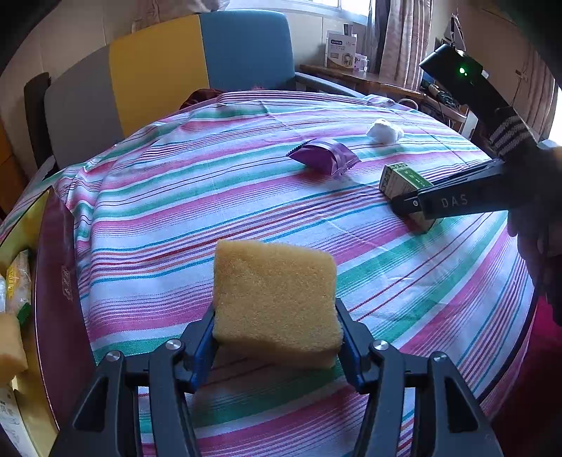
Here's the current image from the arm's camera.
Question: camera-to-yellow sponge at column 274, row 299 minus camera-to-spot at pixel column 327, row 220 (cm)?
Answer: About -7.7 cm.

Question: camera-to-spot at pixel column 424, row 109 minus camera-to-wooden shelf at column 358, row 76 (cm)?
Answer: About 43.3 cm.

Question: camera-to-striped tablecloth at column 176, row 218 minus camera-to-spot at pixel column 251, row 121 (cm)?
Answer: About -13.0 cm.

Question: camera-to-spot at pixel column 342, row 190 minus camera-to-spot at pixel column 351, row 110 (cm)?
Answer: About -17.2 cm.

